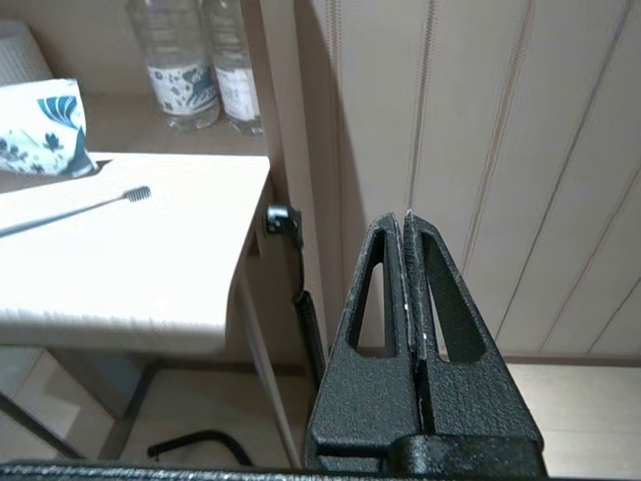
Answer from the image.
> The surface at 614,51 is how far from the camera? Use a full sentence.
Judging by eye, the surface at 614,51 is 52.0 cm from the camera.
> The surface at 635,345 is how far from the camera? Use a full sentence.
Judging by eye, the surface at 635,345 is 102.1 cm from the camera.
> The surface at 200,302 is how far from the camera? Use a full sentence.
Judging by eye, the surface at 200,302 is 40.3 cm from the camera.
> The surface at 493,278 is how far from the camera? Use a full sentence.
Judging by eye, the surface at 493,278 is 88.4 cm from the camera.
